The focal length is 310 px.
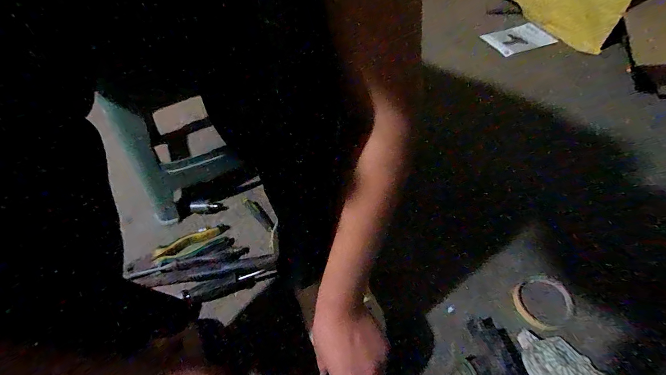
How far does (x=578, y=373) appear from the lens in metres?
0.397

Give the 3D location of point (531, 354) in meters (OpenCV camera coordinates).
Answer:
(0.262, 0.221, 0.411)

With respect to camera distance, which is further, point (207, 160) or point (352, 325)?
point (207, 160)

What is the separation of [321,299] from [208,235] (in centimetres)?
33.0

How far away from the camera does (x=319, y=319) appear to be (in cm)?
34.2

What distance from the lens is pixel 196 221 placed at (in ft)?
1.997

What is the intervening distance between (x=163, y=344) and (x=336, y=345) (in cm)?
18.4

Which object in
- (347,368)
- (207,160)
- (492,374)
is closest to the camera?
(347,368)

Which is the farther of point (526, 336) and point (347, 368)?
point (526, 336)

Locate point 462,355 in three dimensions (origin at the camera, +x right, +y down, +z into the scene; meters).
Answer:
(0.178, 0.232, 0.430)

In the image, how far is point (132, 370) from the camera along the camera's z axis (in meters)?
0.300

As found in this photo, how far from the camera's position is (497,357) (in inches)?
16.33

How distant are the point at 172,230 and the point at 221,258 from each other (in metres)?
0.122

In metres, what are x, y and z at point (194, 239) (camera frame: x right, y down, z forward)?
(-0.255, 0.096, 0.574)

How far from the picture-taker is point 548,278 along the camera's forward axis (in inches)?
19.84

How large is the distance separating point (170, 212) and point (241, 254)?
173 millimetres

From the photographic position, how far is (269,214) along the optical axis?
62.7cm

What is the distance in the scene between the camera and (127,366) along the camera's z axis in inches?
11.80

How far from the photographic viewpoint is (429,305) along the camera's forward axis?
473mm

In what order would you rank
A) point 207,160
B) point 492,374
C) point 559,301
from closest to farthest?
point 492,374, point 559,301, point 207,160

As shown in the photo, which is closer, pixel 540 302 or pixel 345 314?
pixel 345 314

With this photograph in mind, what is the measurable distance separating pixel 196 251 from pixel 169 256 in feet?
0.141

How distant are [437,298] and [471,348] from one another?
75 millimetres
